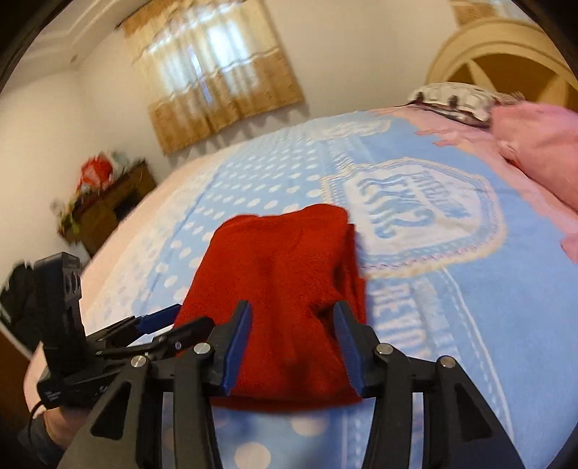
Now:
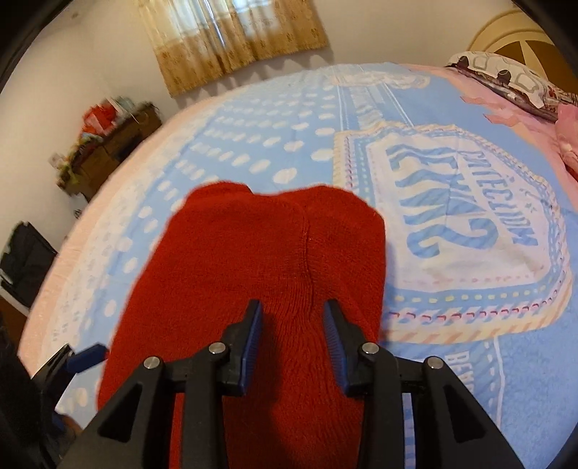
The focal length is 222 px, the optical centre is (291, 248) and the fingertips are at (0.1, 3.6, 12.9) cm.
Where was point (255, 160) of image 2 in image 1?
[266, 202]
